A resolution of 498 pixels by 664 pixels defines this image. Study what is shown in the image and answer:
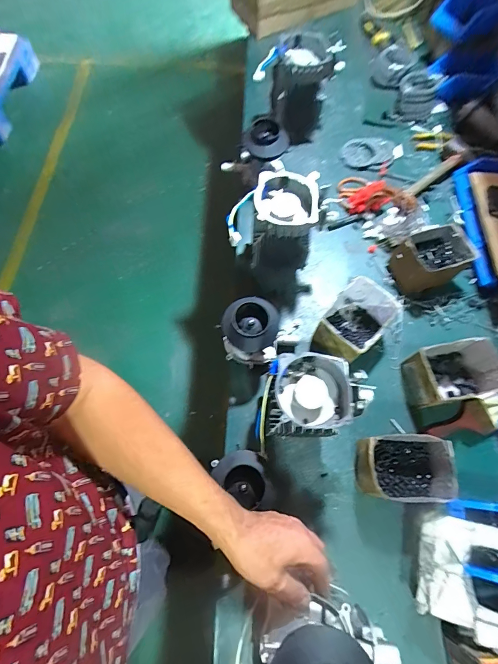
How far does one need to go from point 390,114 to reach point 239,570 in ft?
3.831

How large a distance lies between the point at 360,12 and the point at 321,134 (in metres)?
0.609

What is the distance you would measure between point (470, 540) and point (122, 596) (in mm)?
551

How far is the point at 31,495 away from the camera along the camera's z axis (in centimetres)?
22.4

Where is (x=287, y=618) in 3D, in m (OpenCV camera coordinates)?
(0.046, 0.343, 0.422)

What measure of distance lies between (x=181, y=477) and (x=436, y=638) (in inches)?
22.10

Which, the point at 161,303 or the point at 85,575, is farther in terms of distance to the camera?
the point at 161,303

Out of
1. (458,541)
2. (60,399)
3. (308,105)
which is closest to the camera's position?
(60,399)

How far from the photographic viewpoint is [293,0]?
105.2 centimetres

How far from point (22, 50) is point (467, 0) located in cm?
156.4

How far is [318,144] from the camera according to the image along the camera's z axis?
39.87 inches

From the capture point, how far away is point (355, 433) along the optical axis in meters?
0.720

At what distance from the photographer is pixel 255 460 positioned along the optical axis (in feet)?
1.902

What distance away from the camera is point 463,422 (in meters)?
0.722

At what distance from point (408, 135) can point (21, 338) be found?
1.162 m

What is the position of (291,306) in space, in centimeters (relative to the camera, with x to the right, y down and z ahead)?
(9.9, -6.0, 81.7)

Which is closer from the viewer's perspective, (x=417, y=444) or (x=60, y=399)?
(x=60, y=399)

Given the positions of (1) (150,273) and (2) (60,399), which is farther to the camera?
(1) (150,273)

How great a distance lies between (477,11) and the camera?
0.947 m

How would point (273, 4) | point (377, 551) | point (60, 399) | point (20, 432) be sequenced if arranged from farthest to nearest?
1. point (273, 4)
2. point (377, 551)
3. point (60, 399)
4. point (20, 432)

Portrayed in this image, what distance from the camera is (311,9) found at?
1.115 m

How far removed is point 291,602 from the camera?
1.347 ft

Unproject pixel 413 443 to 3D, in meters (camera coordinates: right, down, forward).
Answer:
(0.320, 0.217, 0.686)
